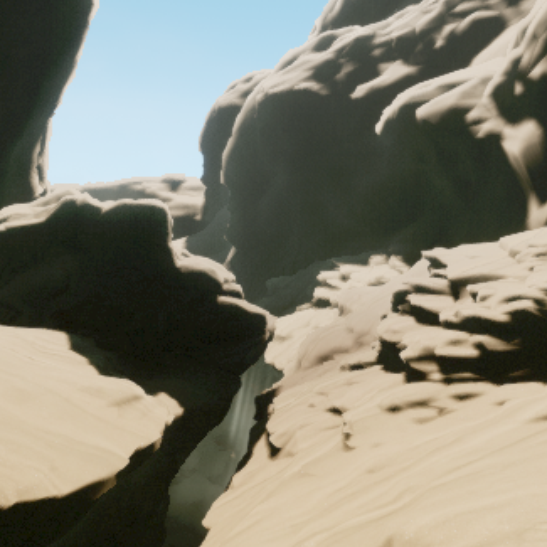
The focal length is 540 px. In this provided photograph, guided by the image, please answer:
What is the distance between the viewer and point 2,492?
6.73 m

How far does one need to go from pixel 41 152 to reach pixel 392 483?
131 feet

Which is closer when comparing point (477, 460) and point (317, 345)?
point (477, 460)

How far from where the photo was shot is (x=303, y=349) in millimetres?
25617

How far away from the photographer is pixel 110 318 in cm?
1714

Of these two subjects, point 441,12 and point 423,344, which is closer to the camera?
point 423,344

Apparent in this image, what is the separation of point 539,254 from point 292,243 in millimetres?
46446

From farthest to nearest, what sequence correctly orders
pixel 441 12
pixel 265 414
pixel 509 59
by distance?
pixel 441 12 > pixel 509 59 > pixel 265 414

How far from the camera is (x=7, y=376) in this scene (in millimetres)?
9822

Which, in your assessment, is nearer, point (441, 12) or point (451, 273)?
point (451, 273)

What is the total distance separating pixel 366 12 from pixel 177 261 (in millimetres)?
72136

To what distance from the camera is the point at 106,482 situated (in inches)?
337

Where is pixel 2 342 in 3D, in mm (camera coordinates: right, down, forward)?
(-6506, 1636, 12647)

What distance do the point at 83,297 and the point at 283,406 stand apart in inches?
283

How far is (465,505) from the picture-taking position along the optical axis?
7.24 m

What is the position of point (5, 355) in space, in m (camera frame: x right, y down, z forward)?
(-5.58, 1.70, 10.99)

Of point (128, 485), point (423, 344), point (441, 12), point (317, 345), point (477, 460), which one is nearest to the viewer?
point (477, 460)

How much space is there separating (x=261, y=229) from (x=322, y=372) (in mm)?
47923

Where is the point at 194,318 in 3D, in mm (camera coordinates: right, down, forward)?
(-2659, 1479, 17744)

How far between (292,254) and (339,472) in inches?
1936

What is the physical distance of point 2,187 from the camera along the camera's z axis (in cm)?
3434

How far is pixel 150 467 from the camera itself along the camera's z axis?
13303mm

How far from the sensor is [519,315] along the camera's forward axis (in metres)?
12.6
